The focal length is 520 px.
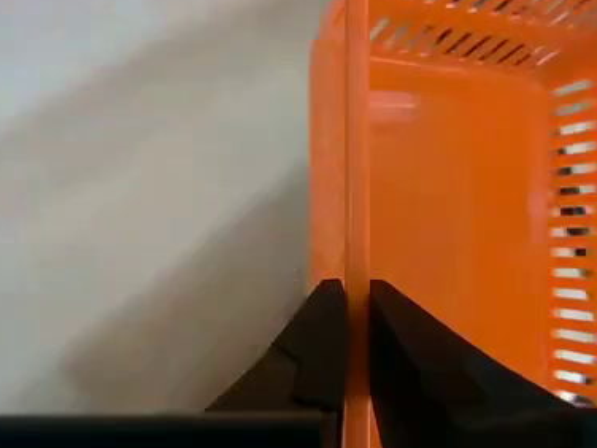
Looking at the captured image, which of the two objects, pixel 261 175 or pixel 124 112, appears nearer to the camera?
pixel 124 112

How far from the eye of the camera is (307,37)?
279 mm

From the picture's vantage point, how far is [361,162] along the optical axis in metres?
0.104

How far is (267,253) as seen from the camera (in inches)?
10.42

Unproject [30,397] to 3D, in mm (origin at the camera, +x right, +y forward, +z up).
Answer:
(-104, 202, -67)

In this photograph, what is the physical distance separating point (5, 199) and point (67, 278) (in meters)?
0.038

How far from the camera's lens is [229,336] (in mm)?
252

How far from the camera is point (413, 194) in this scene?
0.588 ft

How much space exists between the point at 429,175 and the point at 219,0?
140 millimetres

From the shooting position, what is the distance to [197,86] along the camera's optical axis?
242 mm

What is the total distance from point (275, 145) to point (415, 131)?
0.102m

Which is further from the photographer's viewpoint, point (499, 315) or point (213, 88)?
point (213, 88)

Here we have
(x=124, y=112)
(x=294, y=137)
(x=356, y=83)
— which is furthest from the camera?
(x=294, y=137)

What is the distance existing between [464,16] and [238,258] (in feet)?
0.486

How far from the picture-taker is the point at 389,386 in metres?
0.081

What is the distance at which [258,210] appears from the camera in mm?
261

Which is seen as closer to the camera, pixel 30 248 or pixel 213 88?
pixel 30 248

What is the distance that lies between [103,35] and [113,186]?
63 millimetres

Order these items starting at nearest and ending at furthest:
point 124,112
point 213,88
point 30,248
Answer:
point 30,248, point 124,112, point 213,88

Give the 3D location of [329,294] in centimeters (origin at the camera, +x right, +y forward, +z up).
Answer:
(0.6, 9.6, -1.3)

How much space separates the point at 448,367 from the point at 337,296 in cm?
3.1

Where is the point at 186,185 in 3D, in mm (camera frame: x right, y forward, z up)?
(-51, 239, 18)

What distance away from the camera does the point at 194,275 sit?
0.242m
